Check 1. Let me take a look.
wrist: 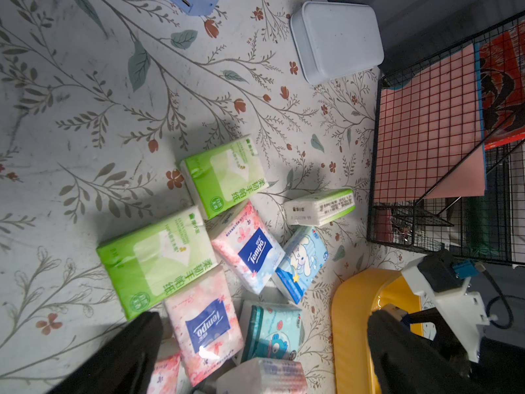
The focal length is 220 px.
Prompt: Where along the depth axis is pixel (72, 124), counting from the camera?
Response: About 15.7 cm from the camera.

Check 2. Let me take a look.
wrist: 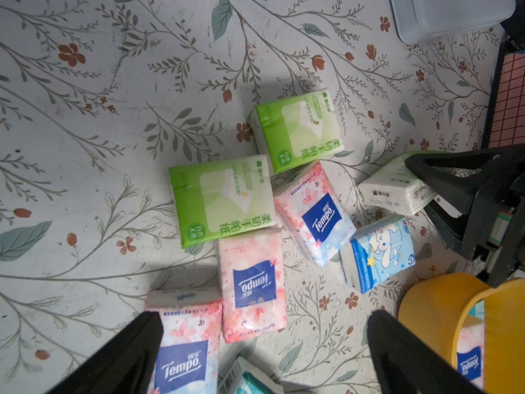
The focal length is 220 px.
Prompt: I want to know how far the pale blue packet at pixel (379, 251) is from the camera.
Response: It's 21.4 cm away.

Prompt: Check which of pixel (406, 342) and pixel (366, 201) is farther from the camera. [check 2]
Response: Pixel (366, 201) is more distant.

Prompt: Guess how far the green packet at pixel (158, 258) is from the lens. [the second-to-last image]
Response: I'd say 16.0 cm.

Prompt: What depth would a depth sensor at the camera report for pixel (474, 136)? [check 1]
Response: I'd say 30.3 cm.

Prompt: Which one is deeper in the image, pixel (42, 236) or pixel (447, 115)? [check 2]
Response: Pixel (447, 115) is deeper.

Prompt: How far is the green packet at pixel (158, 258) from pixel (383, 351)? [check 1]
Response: Approximately 14.4 cm.

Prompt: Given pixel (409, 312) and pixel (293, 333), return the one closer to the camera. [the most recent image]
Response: Pixel (293, 333) is the nearer one.

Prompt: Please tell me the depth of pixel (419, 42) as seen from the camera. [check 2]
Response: About 26.4 cm.

